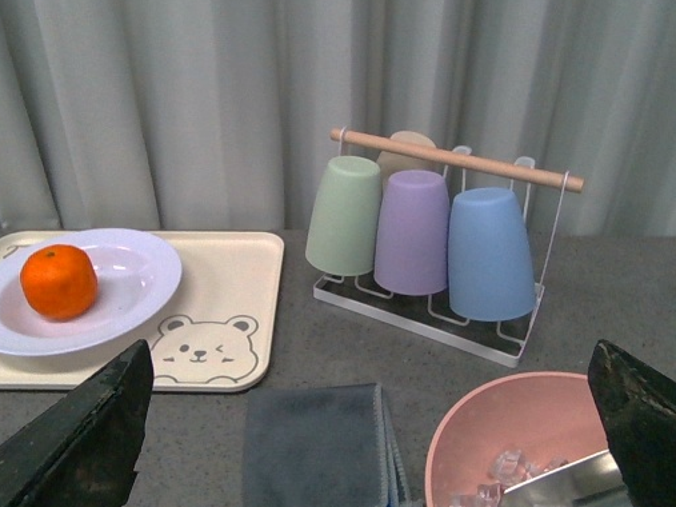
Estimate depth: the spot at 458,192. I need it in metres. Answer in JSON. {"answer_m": 0.534}
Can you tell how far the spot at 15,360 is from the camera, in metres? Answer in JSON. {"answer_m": 0.523}
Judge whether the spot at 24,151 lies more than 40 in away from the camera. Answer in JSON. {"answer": false}
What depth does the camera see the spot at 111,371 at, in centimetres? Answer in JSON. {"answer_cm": 8.6}
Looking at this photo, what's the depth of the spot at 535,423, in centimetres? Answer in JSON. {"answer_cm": 39.0}
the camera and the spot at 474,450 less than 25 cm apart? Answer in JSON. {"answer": false}
